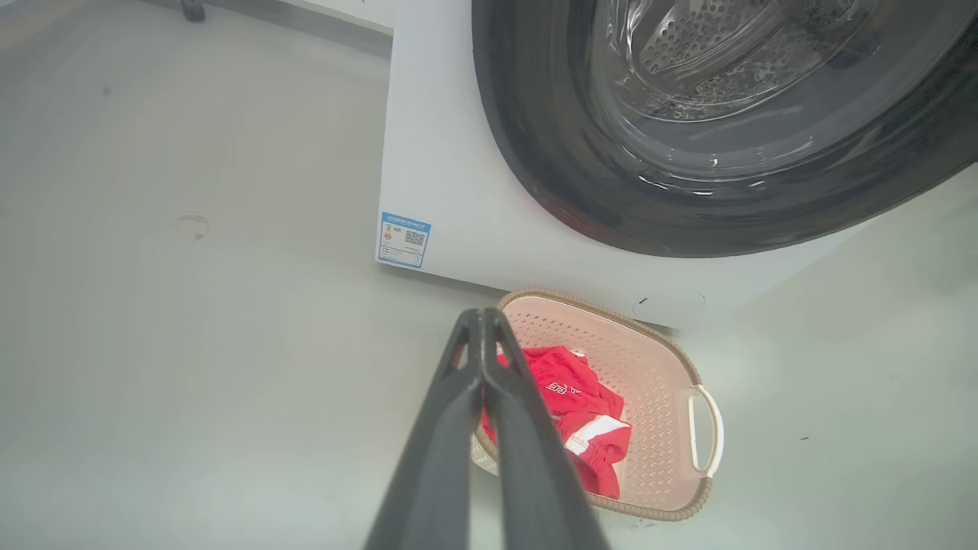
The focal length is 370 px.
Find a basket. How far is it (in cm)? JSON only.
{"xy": [643, 367], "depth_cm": 55.7}
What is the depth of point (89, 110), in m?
0.639
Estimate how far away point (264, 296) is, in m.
0.551
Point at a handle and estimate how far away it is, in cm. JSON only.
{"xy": [707, 470], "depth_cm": 41.9}
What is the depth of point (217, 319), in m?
0.513
